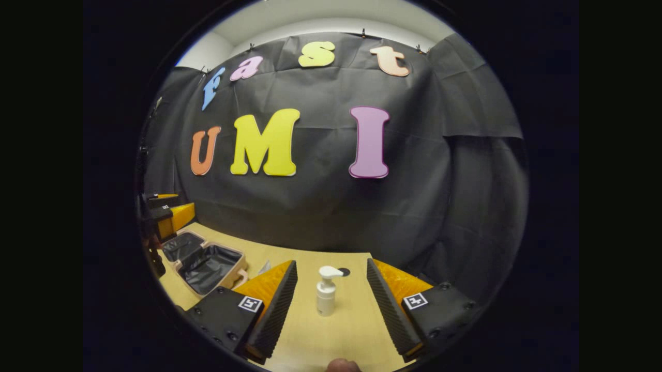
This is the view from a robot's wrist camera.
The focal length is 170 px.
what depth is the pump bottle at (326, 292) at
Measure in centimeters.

32 cm

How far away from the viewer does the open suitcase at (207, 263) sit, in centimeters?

49 cm

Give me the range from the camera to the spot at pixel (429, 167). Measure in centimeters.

68 cm

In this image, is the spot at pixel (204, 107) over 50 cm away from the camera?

Yes

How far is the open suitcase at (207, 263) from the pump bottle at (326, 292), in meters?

0.49 m

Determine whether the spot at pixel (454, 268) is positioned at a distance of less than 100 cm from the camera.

Yes

